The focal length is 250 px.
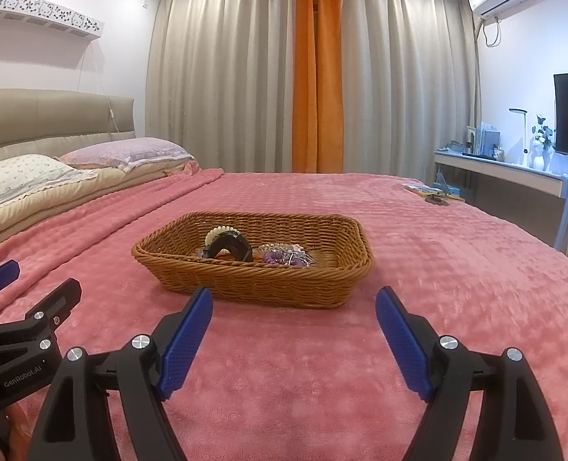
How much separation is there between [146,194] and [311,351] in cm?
86.5

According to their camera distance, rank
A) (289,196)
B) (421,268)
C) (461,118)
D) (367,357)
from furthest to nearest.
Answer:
1. (461,118)
2. (289,196)
3. (421,268)
4. (367,357)

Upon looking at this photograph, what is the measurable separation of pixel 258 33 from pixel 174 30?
847 millimetres

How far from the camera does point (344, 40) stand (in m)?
1.707

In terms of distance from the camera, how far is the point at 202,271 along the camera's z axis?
0.249 metres

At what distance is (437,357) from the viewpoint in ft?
0.211

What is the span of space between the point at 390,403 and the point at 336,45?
2.352m

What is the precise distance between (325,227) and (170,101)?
2219mm

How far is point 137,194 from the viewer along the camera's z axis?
82.0 centimetres

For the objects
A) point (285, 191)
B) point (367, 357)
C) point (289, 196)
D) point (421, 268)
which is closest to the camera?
point (367, 357)

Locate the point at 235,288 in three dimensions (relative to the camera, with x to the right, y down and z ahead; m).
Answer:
(-0.054, 0.064, 0.275)

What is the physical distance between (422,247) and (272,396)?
37.6 centimetres

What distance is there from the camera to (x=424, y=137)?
6.127ft

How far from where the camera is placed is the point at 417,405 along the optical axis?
13.8 centimetres

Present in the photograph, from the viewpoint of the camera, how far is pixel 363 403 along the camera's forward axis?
0.151 metres

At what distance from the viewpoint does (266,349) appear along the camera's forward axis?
8.45 inches

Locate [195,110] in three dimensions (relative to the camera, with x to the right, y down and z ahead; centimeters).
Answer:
(-78.4, -103.9, 194.4)

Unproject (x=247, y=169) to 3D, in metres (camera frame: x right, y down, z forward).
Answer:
(-0.304, -0.505, 2.052)

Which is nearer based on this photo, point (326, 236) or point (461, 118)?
point (326, 236)

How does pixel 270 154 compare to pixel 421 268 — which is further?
pixel 270 154

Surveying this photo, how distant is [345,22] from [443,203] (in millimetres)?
1936

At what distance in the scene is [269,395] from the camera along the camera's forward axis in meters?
0.165
